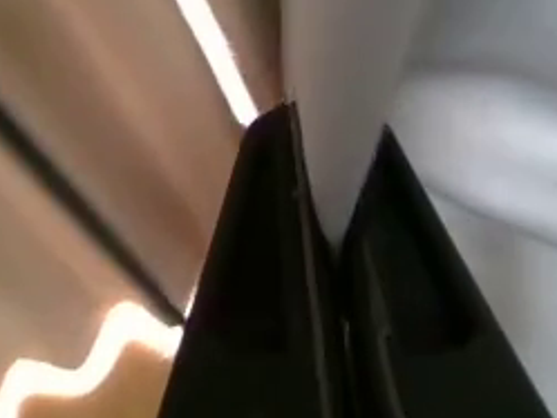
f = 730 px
1. what is distance of pixel x=180, y=258 to the camera
Measure in centimeters.
108.6 cm.
2. Which one is deeper in the image, pixel x=166, y=247 or pixel x=238, y=90?
Pixel x=166, y=247.
3. How far does the camera sit from pixel x=117, y=349? Measure in centimeters.
121.7 cm.
4. Which object has the greater depth, pixel x=146, y=401 or pixel x=244, y=61?
Pixel x=146, y=401.
5. How far would I have to move to get from pixel x=117, y=349 to pixel x=244, y=61 in a straight line? Measure in centimeters.
60.4 cm.
